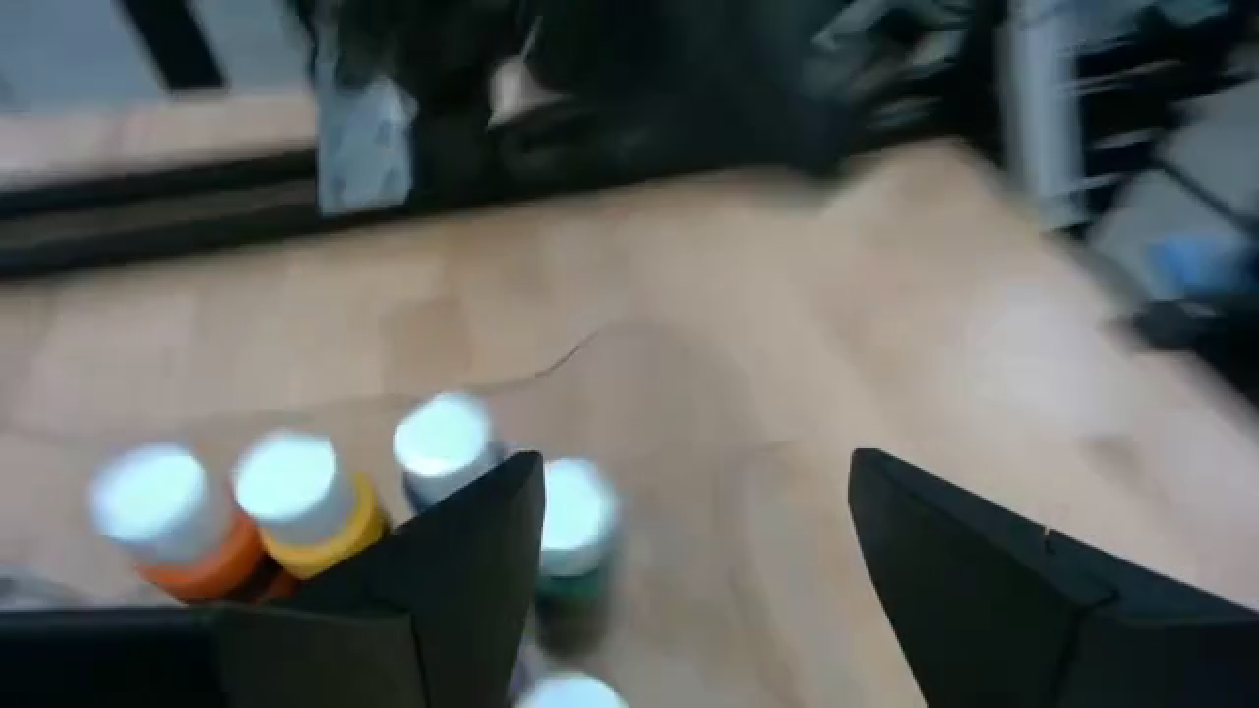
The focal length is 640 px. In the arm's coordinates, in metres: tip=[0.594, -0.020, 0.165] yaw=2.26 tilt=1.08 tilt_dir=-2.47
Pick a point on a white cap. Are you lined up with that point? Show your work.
White cap: pixel (160, 508)
Spot straight below the gripper: below the image
Gap right in the image ≈ -0.138 m
Gap up in the image ≈ 0.027 m
Image right, in the arm's axes = (cos(yaw), sin(yaw)) = (cos(2.26), sin(2.26)) = (-0.636, 0.772)
Image up, in the arm's axes = (-sin(yaw), cos(yaw)) = (-0.772, -0.636)
Move = gap right × image right + gap up × image up = -0.138 × (-0.636, 0.772) + 0.027 × (-0.772, -0.636) = (0.067, -0.124) m
Goal = tip + move = (0.594, -0.020) + (0.067, -0.124) = (0.661, -0.144) m
Length of the move = √(0.067² + (-0.124)²) = 0.141 m
Lined up (within 0.02 m)? 0.141 ≥ 0.02, so no
